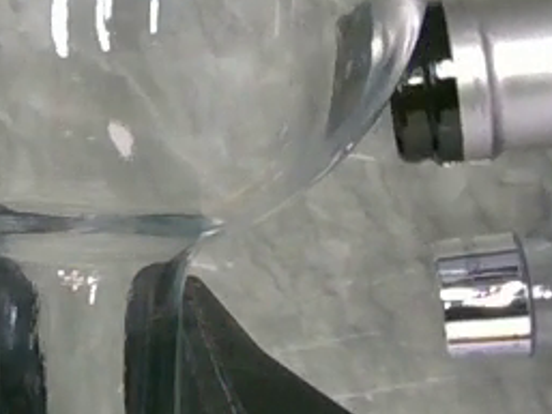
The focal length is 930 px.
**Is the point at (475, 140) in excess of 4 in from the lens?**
yes

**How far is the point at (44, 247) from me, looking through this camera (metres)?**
0.098

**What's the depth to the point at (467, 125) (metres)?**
0.157

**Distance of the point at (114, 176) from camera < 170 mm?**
yes

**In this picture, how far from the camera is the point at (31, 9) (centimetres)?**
8.6

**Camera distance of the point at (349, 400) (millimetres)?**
358

